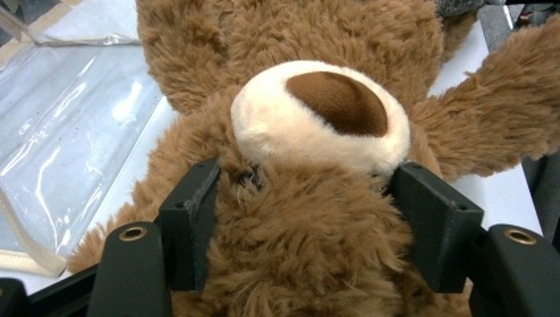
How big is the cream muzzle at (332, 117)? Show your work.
Real span: about 6.0 cm
Edges: (231, 106), (409, 126)
Span in the image = sqrt((409 - 231)^2 + (126 - 106)^2) = 179 px
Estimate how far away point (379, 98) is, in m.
0.10
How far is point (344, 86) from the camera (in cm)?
9.3
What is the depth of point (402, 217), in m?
0.09
